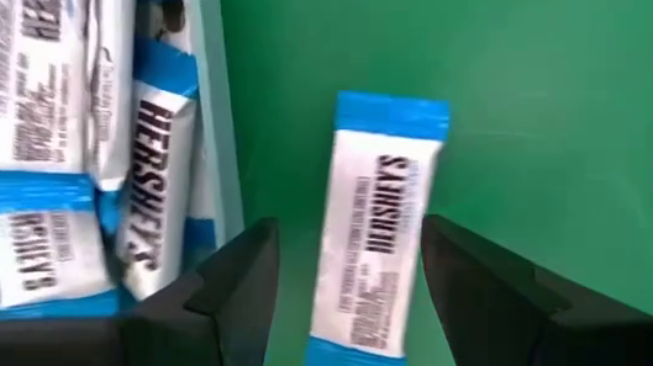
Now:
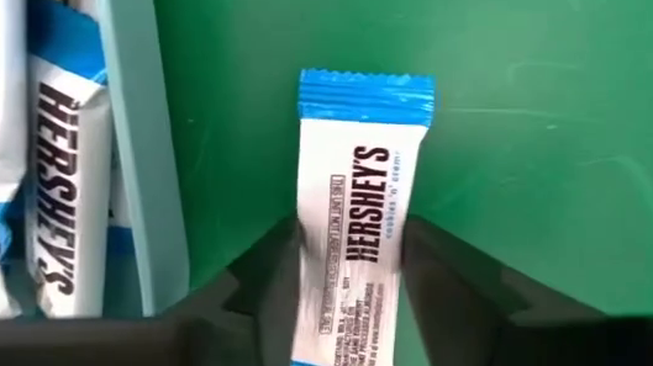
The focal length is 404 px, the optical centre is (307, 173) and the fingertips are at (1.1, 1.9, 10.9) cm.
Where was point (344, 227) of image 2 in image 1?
[365, 222]
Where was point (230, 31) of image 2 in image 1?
[284, 60]
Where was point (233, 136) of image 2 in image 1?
[282, 143]
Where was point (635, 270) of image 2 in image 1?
[624, 269]
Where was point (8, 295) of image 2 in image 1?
[106, 270]
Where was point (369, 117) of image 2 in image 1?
[394, 132]
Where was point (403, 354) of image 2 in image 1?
[413, 338]
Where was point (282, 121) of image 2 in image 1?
[322, 132]
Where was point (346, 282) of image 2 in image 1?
[364, 270]
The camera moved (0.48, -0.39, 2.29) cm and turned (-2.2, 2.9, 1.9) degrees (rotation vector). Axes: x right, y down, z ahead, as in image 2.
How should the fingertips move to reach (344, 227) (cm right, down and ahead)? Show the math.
Same point in image 1: (365, 222)
Lens distortion: small
With the camera's turn undone = (365, 222) rotated by (2.2, -2.9, -1.9) degrees = (345, 204)
Parallax in y = 204 - 227 = -23 px
Pixels from centre = 204 - 173 = 31 px
Depth = (focal length * move down - pixels from centre * move ahead) / parallax = (404 * (-0.39) - 31 * 2.29) / (-23) = (-157.56 - 70.99) / (-23) = -228.55 / (-23) = 9.9 cm
Right of the camera = (x - centre x) * depth / focal length = (344 - 307) * 9.9 / 404 = 0.9 cm
Down from the camera = (y - centre y) * depth / focal length = (227 - 173) * 9.9 / 404 = 1.3 cm
From the fingertips = (right, down, depth) - fingertips = (0.9, 1.3, 9.9) - (1.1, 1.9, 10.9) = (-0.2, -0.6, -1.0) cm
Between the fingers? yes
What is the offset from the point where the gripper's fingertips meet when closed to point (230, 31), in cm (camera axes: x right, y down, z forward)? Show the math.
Same point in image 1: (284, 60)
Lens distortion: small
With the camera's turn undone = (284, 60) rotated by (2.2, -2.9, -1.9) degrees = (259, 44)
Parallax in x = 259 - 230 = 29 px
Pixels from centre = 259 - 307 = -48 px
Depth = (focal length * move right - pixels from centre * move ahead) / parallax = (404 * 0.48 - (-48) * 2.29) / 29 = (193.92 - (-109.92)) / 29 = 303.84 / 29 = 10.5 cm
Right of the camera = (x - centre x) * depth / focal length = (230 - 307) * 10.5 / 404 = -2.0 cm
Down from the camera = (y - centre y) * depth / focal length = (31 - 173) * 10.5 / 404 = -3.7 cm
From the fingertips = (right, down, depth) - fingertips = (-2.0, -3.7, 10.5) - (1.1, 1.9, 10.9) = (-3.1, -5.6, -0.4) cm
Between the fingers? no
